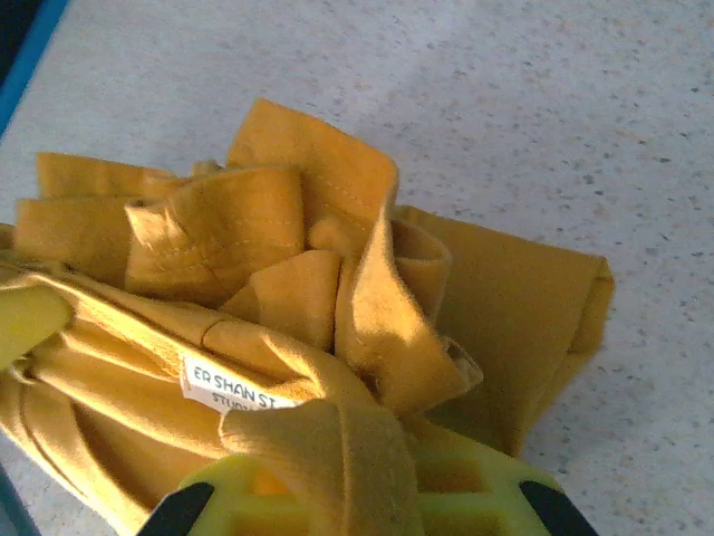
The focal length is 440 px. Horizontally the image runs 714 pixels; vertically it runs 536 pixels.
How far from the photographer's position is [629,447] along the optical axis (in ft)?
0.526

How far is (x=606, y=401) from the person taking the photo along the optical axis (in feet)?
0.548

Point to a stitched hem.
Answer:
(215,242)

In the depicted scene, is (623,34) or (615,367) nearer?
(615,367)

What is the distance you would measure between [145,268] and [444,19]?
0.215m

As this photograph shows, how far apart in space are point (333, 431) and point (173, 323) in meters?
0.074

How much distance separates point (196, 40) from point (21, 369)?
0.312 m

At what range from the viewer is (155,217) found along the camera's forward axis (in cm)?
12.9

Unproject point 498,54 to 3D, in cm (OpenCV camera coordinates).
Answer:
(7.3, -11.4, 22.5)

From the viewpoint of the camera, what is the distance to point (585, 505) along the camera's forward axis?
6.40 inches

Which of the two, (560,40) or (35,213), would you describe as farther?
(560,40)

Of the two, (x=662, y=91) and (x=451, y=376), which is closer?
(x=451, y=376)

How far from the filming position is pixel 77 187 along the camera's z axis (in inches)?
5.88

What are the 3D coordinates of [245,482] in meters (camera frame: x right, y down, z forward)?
(-0.017, 0.031, 0.065)

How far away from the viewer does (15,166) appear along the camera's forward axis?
472mm

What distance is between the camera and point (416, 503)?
0.193 ft

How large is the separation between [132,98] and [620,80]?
383mm

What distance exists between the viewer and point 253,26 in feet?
1.081

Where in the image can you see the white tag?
[229,388]
